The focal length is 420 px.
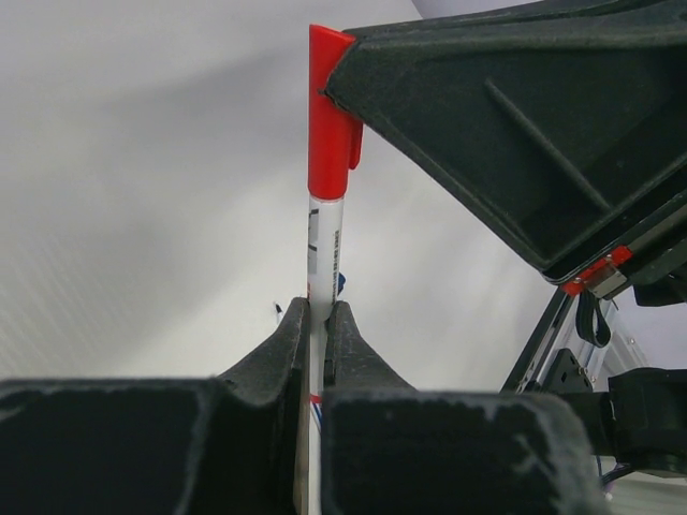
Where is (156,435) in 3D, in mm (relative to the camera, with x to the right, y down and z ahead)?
(-14, 13, 32)

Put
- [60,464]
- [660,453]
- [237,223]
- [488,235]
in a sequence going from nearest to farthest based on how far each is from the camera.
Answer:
[60,464] < [237,223] < [660,453] < [488,235]

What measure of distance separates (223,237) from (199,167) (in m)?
0.056

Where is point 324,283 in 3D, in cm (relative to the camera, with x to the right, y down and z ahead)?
(-0.5, 0.7, 12.6)

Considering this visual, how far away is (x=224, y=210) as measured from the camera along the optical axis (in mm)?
314

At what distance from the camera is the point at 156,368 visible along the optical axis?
25.4 centimetres

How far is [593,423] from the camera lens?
15.87 inches

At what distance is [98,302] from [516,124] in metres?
0.245

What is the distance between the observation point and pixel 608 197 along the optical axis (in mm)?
107

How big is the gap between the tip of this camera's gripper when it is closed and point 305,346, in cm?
4.8

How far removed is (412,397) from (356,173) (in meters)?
0.387

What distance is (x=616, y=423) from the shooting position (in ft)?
1.253

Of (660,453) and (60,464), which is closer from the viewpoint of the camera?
(60,464)

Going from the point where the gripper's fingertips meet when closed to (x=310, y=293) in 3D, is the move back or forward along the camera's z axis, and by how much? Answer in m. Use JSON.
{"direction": "back", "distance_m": 0.020}

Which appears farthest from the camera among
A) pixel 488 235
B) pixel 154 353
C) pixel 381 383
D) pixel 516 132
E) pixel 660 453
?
pixel 488 235

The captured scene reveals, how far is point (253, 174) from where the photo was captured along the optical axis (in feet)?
1.114

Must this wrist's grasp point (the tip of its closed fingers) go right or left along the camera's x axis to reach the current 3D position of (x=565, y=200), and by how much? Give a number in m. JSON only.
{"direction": "right", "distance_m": 0.057}

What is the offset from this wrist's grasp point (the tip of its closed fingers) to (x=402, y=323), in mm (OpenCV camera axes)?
(53, 39, 234)

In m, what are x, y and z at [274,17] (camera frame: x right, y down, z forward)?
(-0.067, -0.238, 0.408)

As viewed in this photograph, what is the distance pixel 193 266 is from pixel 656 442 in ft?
1.317

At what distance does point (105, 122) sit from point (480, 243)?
39.5 centimetres

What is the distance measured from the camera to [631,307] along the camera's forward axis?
2.129 ft

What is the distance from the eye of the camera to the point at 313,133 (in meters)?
0.101

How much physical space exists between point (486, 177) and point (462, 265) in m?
0.371

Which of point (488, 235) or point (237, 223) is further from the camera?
point (488, 235)

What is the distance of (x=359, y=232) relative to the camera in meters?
0.387
